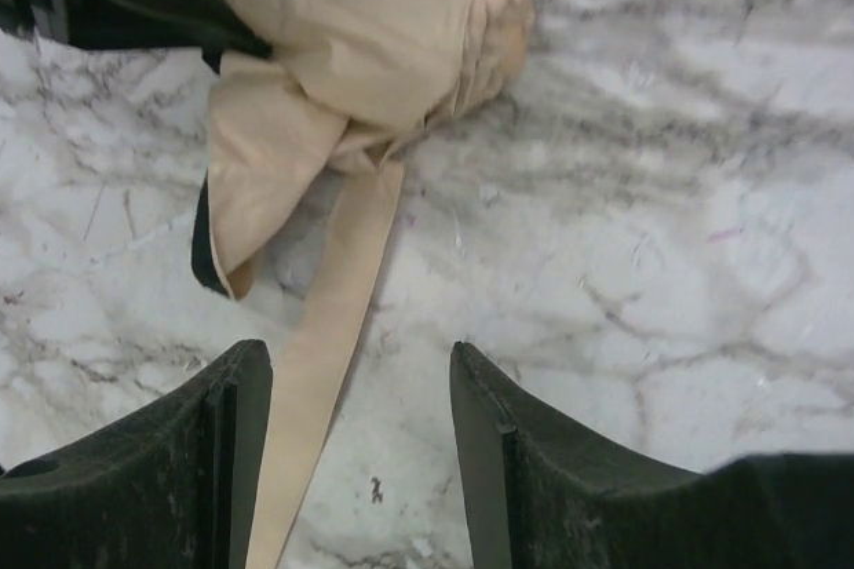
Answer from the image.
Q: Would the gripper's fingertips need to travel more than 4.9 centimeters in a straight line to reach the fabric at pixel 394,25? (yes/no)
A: Yes
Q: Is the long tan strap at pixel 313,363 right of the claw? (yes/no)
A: No
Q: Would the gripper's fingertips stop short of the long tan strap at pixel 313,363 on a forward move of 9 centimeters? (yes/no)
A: No
